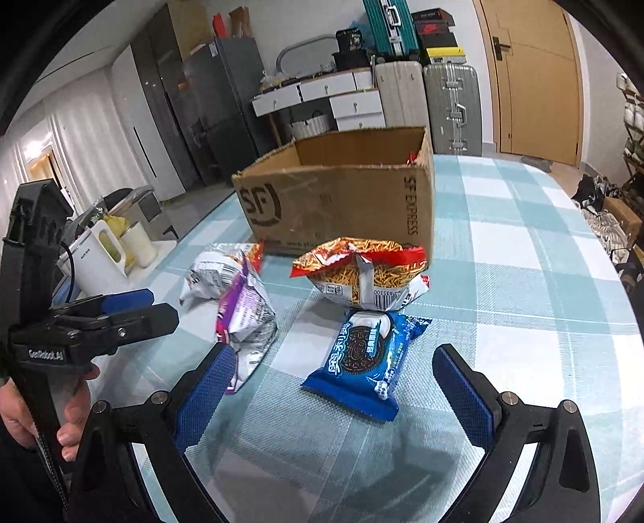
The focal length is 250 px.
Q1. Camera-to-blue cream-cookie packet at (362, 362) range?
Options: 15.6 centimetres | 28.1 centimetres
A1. 15.6 centimetres

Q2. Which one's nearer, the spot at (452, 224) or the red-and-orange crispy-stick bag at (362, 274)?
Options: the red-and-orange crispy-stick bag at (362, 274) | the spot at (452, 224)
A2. the red-and-orange crispy-stick bag at (362, 274)

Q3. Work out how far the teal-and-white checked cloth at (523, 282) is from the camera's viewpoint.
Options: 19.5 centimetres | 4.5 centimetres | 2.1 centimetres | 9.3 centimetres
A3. 19.5 centimetres

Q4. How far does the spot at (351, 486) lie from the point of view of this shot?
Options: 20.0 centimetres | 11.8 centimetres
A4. 11.8 centimetres

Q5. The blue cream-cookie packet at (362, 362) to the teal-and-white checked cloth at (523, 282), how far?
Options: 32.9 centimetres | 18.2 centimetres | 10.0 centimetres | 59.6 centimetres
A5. 18.2 centimetres

